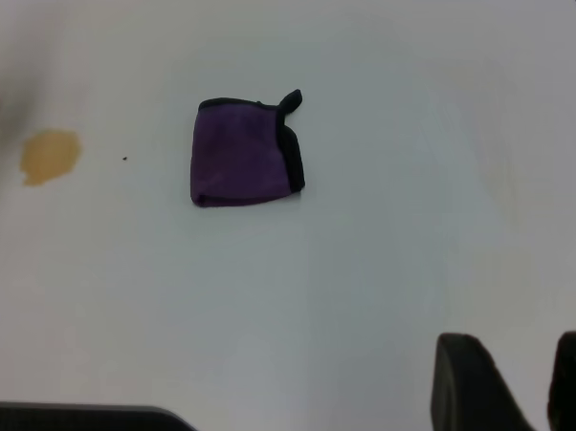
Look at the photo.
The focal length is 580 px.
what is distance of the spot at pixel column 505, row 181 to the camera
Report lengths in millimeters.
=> 584
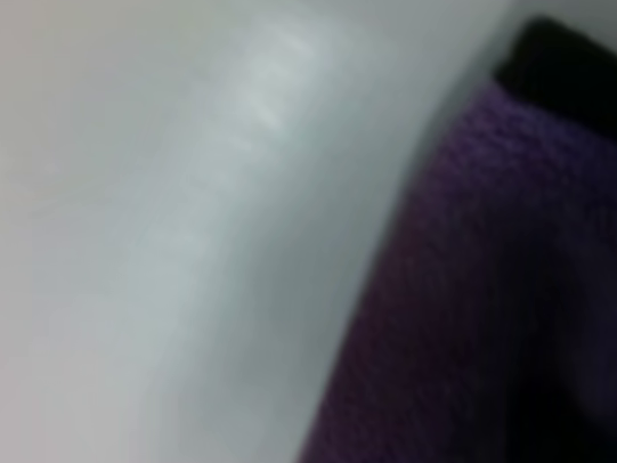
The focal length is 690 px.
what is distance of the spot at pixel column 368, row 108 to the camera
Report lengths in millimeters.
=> 119
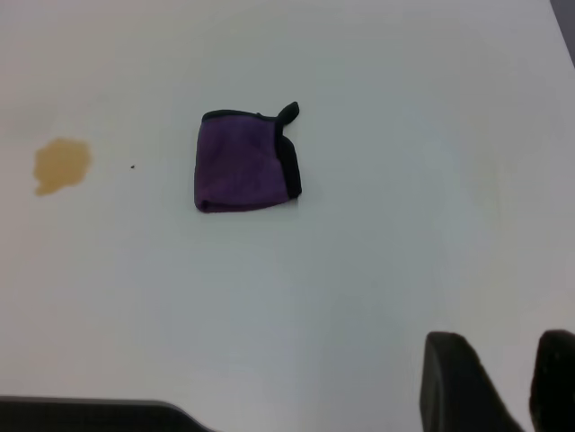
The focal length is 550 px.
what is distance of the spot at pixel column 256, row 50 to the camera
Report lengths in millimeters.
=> 694
